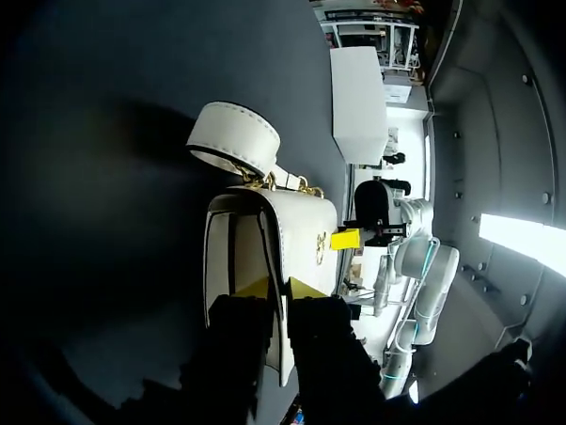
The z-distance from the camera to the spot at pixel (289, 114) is 8.8 inches.
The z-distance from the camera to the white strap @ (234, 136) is 3.1 inches.
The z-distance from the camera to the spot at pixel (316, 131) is 13.6 inches.
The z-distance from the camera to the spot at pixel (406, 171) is 185.1 inches.
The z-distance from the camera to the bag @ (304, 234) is 5.8 inches.
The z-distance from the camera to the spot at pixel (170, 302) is 3.7 inches.
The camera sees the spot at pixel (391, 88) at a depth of 136.1 inches.
